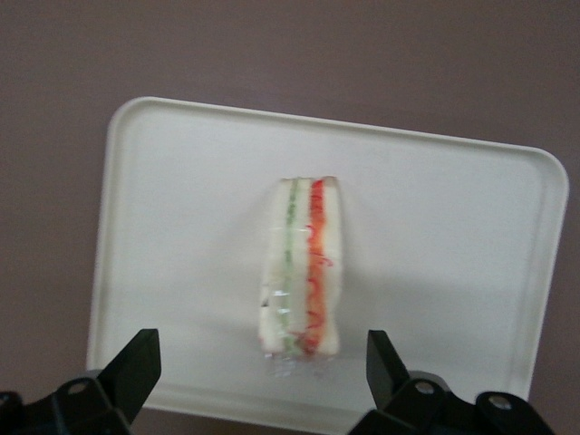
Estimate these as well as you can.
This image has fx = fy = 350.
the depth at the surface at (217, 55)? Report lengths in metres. About 0.296 metres from the camera.
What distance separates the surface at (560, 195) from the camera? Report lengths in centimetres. About 29.0 centimetres.
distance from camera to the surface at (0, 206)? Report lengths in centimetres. The surface at (0, 206) sits about 31.1 centimetres away.
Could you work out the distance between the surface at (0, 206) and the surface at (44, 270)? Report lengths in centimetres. Just about 6.9 centimetres.
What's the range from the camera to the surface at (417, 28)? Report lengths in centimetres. I'd say 28.8 centimetres.
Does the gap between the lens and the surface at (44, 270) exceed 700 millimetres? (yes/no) No.
